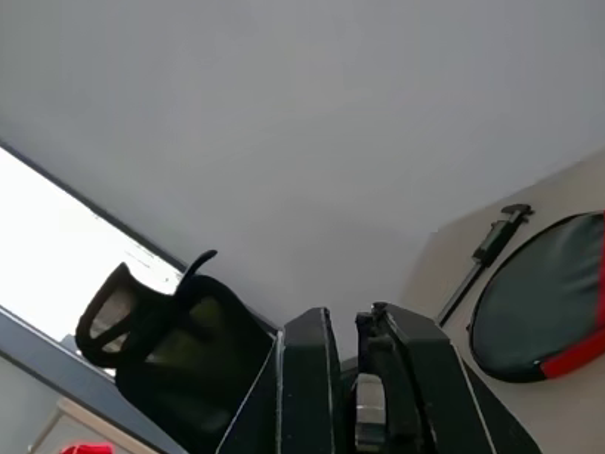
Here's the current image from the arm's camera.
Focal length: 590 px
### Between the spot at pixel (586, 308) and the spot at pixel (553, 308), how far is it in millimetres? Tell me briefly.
Estimated: 37 millimeters.

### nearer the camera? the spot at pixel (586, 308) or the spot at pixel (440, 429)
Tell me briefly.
The spot at pixel (440, 429) is closest.

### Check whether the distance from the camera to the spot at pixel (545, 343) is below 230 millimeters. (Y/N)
N.

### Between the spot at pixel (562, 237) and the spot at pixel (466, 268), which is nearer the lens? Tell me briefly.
It looks like the spot at pixel (562, 237) is nearer.

